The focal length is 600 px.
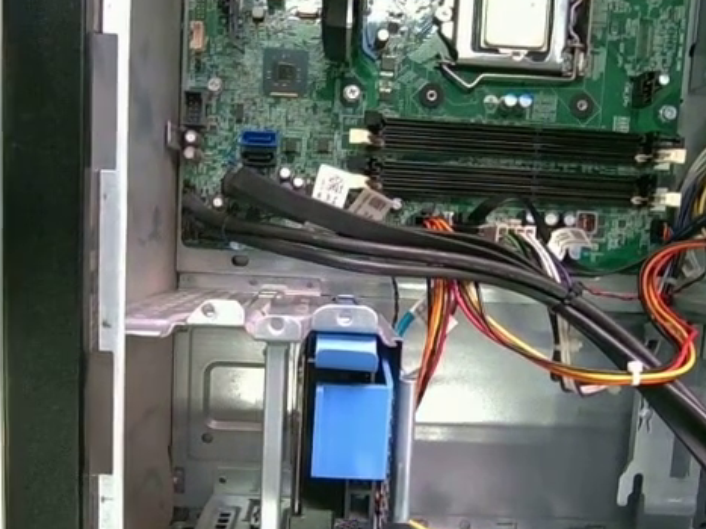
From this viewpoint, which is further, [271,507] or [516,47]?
[516,47]

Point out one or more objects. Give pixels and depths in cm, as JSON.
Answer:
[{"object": "disk", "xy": [348, 431], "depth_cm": 16.0}]

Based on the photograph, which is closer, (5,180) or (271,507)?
(5,180)

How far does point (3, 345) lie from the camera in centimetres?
13.9

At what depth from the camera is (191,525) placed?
300mm

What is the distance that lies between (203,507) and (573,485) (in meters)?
0.205

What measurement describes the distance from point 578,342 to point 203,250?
183mm

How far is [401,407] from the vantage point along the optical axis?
17.2 centimetres

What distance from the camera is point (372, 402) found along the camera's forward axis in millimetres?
161

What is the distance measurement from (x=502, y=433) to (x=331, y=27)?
0.731 ft

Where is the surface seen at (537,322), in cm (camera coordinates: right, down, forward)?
(10.0, 3.2, 32.4)

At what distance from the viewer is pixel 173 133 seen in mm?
280

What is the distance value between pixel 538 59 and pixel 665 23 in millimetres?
69

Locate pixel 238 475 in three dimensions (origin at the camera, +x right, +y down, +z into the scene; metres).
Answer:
(-0.062, 0.114, 0.313)

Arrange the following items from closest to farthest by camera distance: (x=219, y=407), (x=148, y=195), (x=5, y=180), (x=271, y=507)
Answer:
1. (x=5, y=180)
2. (x=271, y=507)
3. (x=148, y=195)
4. (x=219, y=407)

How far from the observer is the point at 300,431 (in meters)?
0.164

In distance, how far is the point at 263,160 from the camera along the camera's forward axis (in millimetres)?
291

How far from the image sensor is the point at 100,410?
5.74 inches
